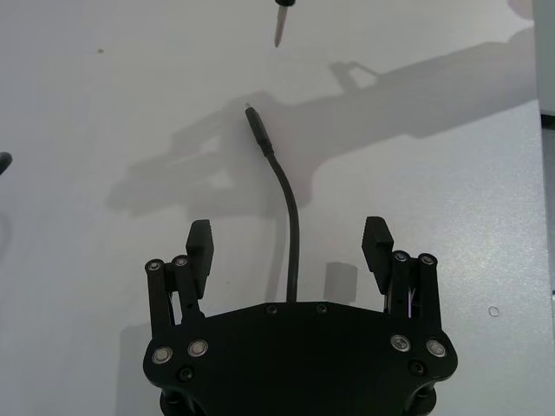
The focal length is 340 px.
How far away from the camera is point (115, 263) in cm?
23.3

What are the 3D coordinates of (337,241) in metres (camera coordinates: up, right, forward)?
(-0.021, 0.041, 0.228)

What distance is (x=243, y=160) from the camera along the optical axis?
277 mm

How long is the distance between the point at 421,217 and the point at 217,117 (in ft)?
0.61

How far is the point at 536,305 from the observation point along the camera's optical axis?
20.2 cm

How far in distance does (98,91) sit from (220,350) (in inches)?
12.70

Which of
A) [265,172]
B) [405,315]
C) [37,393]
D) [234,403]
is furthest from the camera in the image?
[265,172]

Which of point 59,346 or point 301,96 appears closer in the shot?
point 59,346

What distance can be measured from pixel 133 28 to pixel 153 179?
231 mm

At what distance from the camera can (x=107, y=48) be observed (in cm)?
37.0

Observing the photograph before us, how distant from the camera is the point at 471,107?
285 mm

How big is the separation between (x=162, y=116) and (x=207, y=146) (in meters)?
0.06

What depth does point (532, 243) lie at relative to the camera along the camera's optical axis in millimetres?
222

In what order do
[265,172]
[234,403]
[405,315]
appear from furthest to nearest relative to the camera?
[265,172] → [405,315] → [234,403]

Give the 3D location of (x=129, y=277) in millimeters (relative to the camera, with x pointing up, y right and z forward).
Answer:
(-46, -98, 227)

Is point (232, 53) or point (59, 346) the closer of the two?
point (59, 346)

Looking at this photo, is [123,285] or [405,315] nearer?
[405,315]

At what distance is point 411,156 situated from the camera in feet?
0.86

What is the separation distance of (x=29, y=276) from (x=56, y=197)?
2.54 inches

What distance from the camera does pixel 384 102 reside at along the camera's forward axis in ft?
0.96

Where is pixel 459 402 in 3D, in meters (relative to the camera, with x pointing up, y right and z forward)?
(-0.102, 0.096, 0.178)

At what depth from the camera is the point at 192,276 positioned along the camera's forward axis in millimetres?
148

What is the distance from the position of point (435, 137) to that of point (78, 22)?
414mm
